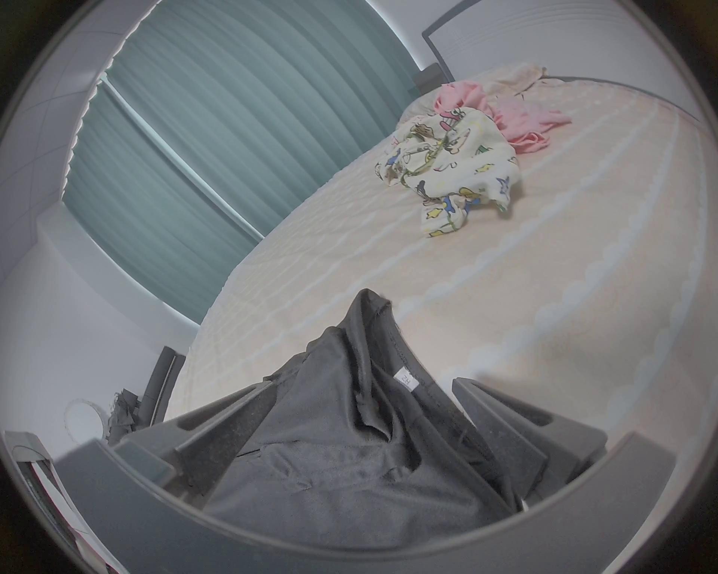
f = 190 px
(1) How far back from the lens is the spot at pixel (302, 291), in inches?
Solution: 13.5
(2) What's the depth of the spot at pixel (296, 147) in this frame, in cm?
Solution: 115.1
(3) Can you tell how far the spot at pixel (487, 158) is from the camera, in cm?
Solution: 17.2
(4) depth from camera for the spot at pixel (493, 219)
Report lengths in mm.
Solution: 177
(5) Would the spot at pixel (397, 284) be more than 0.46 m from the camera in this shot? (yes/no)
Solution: no
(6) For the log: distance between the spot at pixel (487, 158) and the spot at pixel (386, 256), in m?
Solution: 0.174
